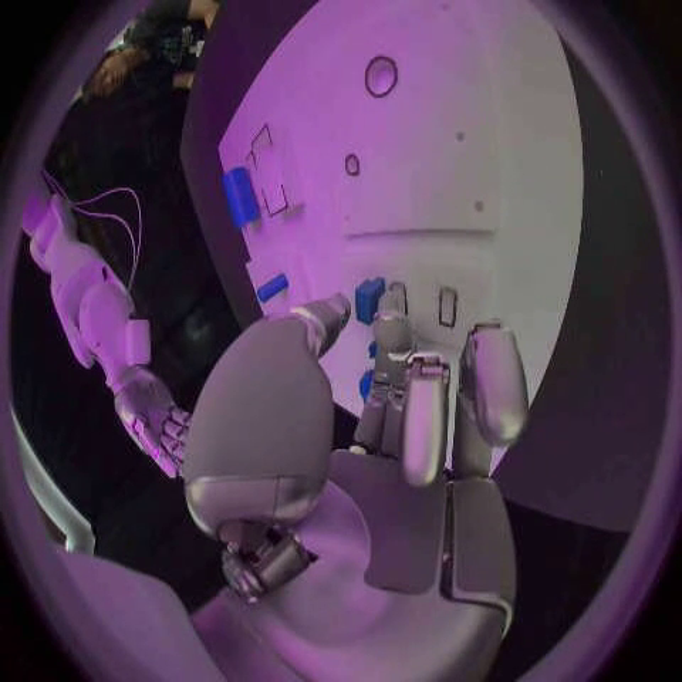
How much distance separates the camera from the point at (351,327)? No need to be exact. Reply in plain English. I'd say 20 cm.
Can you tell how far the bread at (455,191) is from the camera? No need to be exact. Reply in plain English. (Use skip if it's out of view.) skip
Tell me if the point at (507,240) is nearer to the camera than 19 cm. yes
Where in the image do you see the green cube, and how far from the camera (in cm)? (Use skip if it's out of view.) skip
